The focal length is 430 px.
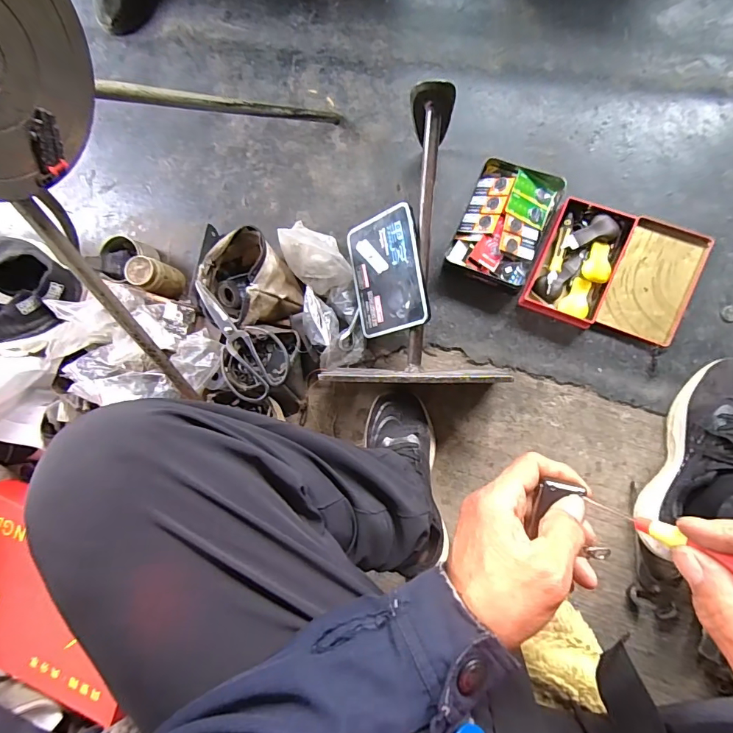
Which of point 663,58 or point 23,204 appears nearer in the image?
point 23,204

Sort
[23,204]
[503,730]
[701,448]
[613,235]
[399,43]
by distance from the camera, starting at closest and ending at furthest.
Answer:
1. [503,730]
2. [23,204]
3. [701,448]
4. [613,235]
5. [399,43]

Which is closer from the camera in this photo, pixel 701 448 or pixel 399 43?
pixel 701 448

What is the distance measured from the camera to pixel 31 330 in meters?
0.65

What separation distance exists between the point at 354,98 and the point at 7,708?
967mm

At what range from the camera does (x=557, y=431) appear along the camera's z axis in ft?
2.02

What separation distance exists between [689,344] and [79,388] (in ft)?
2.69

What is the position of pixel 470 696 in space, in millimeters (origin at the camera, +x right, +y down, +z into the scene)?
(57, 183, 241)

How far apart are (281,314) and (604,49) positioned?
0.58 meters

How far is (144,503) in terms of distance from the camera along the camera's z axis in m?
0.25

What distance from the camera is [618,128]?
60.7 centimetres

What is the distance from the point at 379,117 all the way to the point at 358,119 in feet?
0.11

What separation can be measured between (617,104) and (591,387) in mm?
393

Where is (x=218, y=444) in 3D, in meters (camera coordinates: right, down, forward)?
(-0.099, 0.052, 0.284)

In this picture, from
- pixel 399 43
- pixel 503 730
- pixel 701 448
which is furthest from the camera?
pixel 399 43

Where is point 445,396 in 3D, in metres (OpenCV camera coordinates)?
(0.113, 0.043, 0.628)

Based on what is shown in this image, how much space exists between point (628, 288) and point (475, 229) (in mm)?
224

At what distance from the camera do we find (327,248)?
61.2 cm

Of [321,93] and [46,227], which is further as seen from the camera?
[321,93]

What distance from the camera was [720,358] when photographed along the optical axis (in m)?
0.57

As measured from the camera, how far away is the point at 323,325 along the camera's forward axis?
580 millimetres

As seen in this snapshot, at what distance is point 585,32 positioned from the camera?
0.62m

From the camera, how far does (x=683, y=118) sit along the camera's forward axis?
23.41 inches
